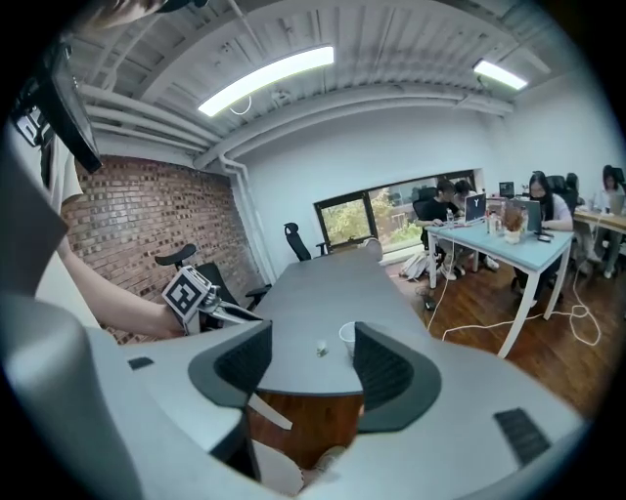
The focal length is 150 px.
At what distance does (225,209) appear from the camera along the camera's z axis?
214.9 cm

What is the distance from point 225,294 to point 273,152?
2.259 m

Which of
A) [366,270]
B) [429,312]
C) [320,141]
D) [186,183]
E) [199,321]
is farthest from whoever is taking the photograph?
[320,141]

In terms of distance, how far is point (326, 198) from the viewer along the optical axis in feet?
7.567

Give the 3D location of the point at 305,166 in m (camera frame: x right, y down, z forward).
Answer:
(-0.128, -1.326, 2.193)

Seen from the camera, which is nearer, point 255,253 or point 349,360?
point 349,360

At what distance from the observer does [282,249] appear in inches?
100.10

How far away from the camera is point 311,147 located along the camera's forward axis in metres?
2.110

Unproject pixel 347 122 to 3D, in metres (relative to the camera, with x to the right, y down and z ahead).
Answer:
(0.559, -2.073, 1.952)

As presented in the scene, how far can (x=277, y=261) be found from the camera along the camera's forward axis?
8.515 feet

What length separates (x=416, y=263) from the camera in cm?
181.3

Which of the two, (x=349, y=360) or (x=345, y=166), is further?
(x=345, y=166)

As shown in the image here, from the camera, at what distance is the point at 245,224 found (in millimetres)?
2533

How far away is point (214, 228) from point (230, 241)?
1.132 ft

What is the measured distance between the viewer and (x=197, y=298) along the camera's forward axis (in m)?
0.205

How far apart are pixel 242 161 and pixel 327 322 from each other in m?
2.812

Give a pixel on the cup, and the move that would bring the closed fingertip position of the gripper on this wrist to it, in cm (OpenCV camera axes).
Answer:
[347,341], offset (9.9, 19.9, 24.9)

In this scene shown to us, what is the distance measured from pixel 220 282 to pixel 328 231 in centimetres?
191.8

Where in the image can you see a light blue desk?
(528, 255)
